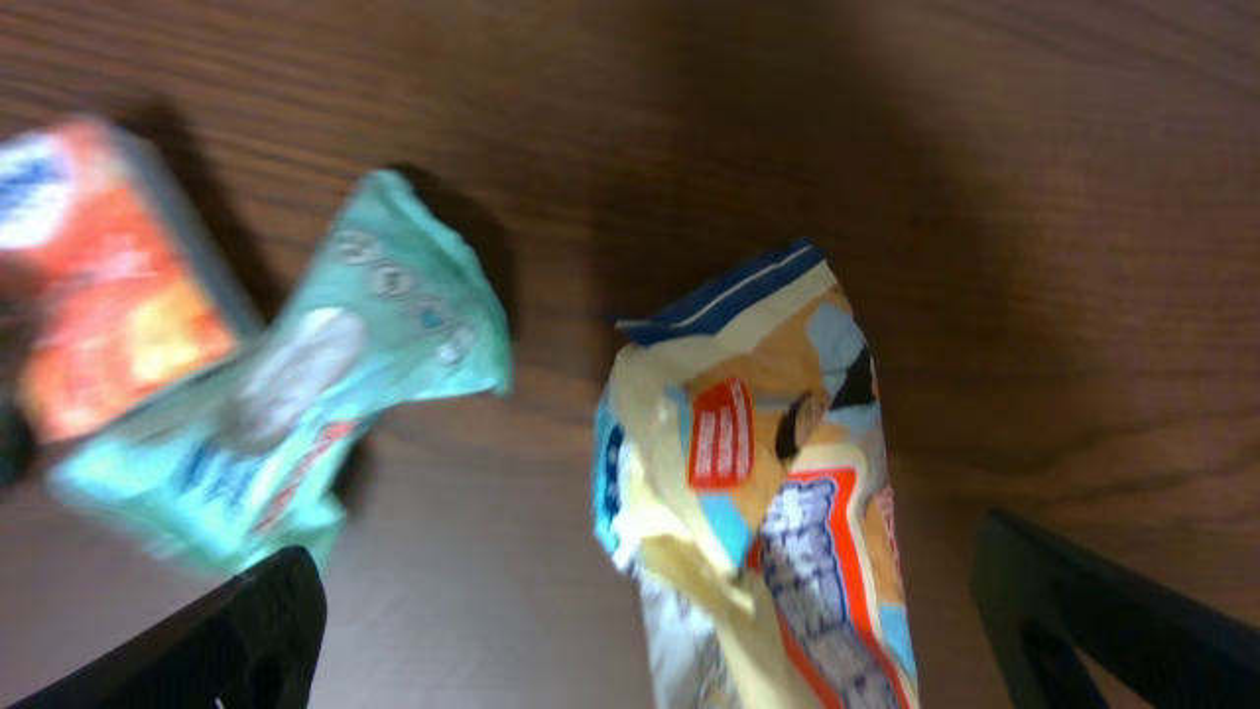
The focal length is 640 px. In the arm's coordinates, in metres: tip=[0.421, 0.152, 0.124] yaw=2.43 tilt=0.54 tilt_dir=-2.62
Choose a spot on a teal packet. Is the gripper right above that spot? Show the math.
Teal packet: at (207, 473)
Going straight down, the gripper lands at: (551, 480)
Error right in the image ≈ -0.094 m
Error up in the image ≈ 0.007 m
Image right, in the arm's axes = (cos(yaw), sin(yaw)) = (cos(2.43), sin(2.43)) = (-0.757, 0.653)
Image up, in the arm's axes = (-sin(yaw), cos(yaw)) = (-0.653, -0.757)
Move = error right × image right + error up × image up = -0.094 × (-0.757, 0.653) + 0.007 × (-0.653, -0.757) = (0.067, -0.067) m
New position = tip + move = (0.421, 0.152) + (0.067, -0.067) = (0.488, 0.085) m
Length of the move = √(0.067² + (-0.067)²) = 0.095 m
Lined up (within 0.02 m)? 0.095 ≥ 0.02, so no
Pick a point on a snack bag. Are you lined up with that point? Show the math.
Snack bag: at (146, 312)
Going straight down, the gripper lands at: (551, 480)
Error right in the image ≈ -0.113 m
Error up in the image ≈ 0.050 m
Image right, in the arm's axes = (cos(yaw), sin(yaw)) = (cos(2.43), sin(2.43)) = (-0.757, 0.653)
Image up, in the arm's axes = (-sin(yaw), cos(yaw)) = (-0.653, -0.757)
Move = error right × image right + error up × image up = -0.113 × (-0.757, 0.653) + 0.050 × (-0.653, -0.757) = (0.053, -0.112) m
New position = tip + move = (0.421, 0.152) + (0.053, -0.112) = (0.474, 0.040) m
Length of the move = √(0.053² + (-0.112)²) = 0.124 m
Lined up (within 0.02 m)? 0.124 ≥ 0.02, so no
